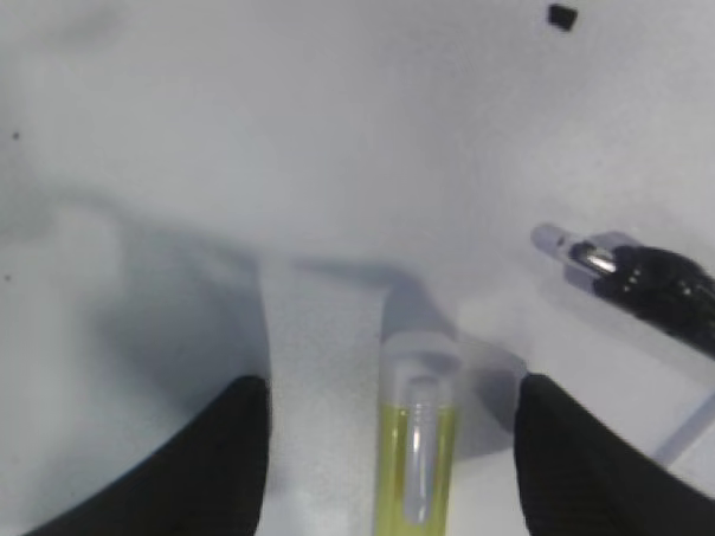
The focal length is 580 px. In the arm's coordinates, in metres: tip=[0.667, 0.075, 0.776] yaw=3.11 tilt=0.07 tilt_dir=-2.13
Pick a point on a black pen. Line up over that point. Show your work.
Black pen: pixel (658, 284)
Going straight down, the gripper lands at: (390, 418)
Gap right in the picture ≈ 0.049 m
Gap up in the picture ≈ 0.032 m
Picture right, in the arm's axes = (cos(yaw), sin(yaw)) = (cos(3.11), sin(3.11)) = (-1.000, 0.032)
Picture up, in the arm's axes = (-sin(yaw), cos(yaw)) = (-0.032, -1.000)
Move = gap right × picture right + gap up × picture up = 0.049 × (-1.000, 0.032) + 0.032 × (-0.032, -1.000) = (-0.050, -0.030) m
Goal = tip + move = (0.667, 0.075) + (-0.050, -0.030) = (0.617, 0.045) m
Length of the move = √((-0.050)² + (-0.030)²) = 0.058 m
Lined up to begin with (within 0.02 m)? 0.058 ≥ 0.02, so no
